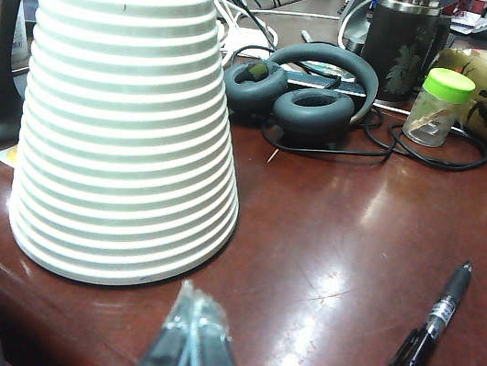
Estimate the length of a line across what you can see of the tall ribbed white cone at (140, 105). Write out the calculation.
True span ≈ 12.3 cm
Opposite edges: (24, 105), (226, 105)
Apparent span = 226 − 24 = 202 px
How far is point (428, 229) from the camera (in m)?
0.351
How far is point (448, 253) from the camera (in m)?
0.327
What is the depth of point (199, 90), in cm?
25.1
